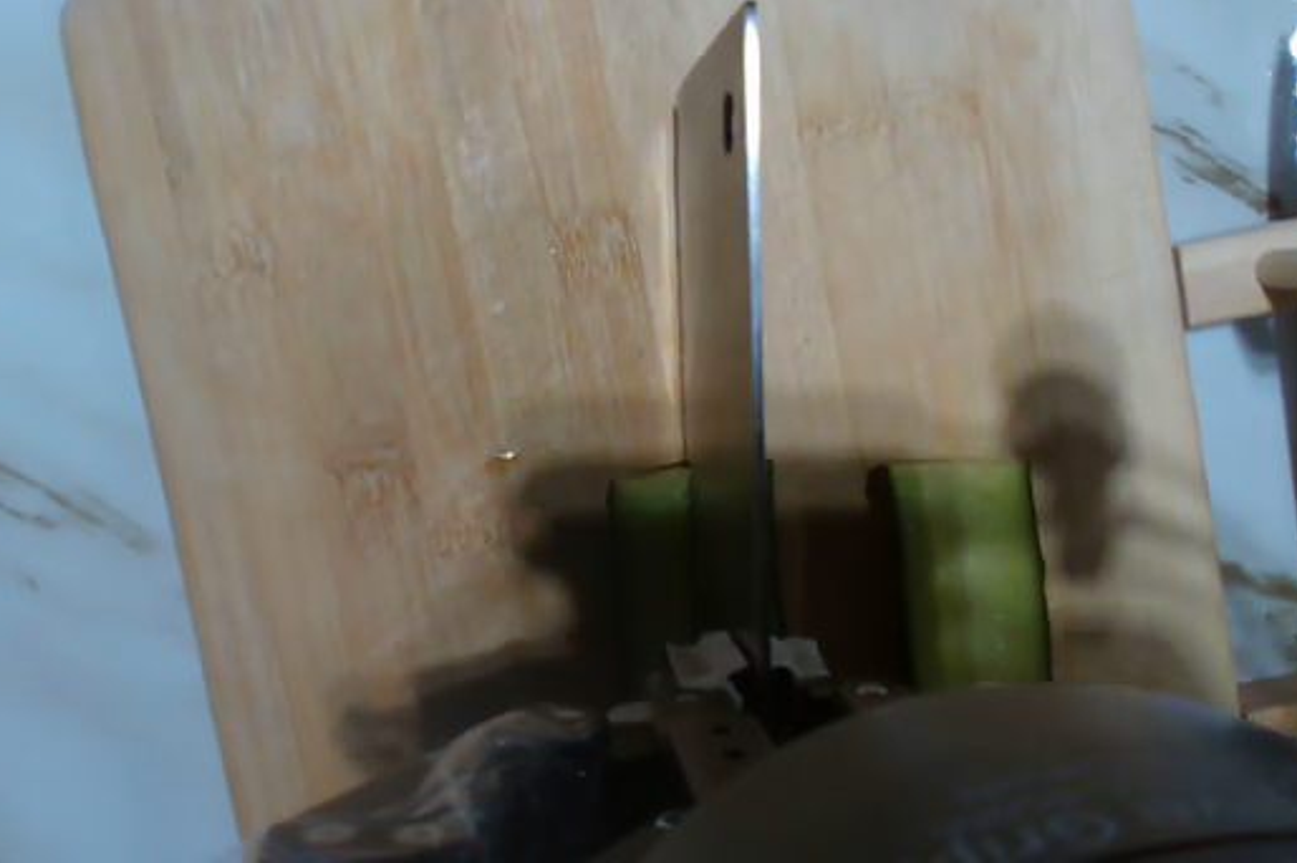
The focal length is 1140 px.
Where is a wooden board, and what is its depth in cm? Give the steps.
Position in the image: (377, 122)
Edges: (148, 403), (1175, 277)
Span in pixels = √((1175 - 148)² + (403 - 277)²) = 1035 px
Actual span ≈ 23.4 cm
Distance = focal length · actual span / span in pixels = 1140 · 23.4 / 1035 = 25.8 cm
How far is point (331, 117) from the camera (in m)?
0.255
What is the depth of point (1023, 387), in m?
0.261
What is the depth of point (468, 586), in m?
0.264
